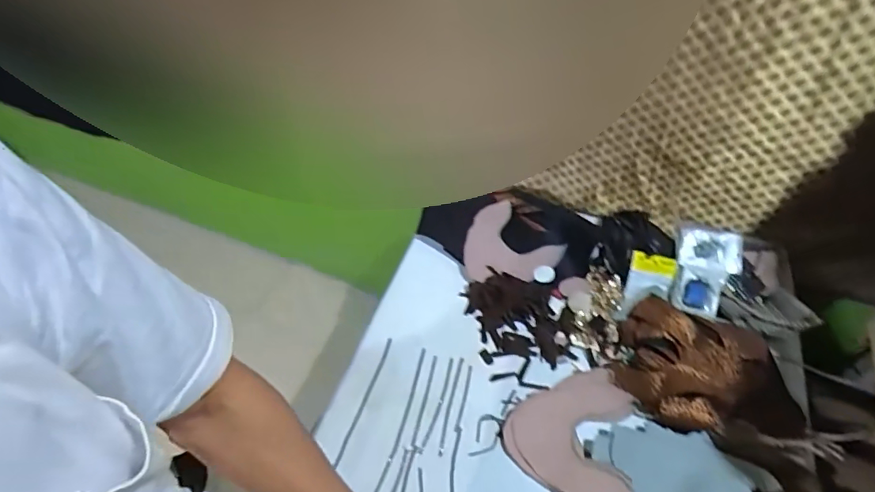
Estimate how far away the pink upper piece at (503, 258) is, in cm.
86.3
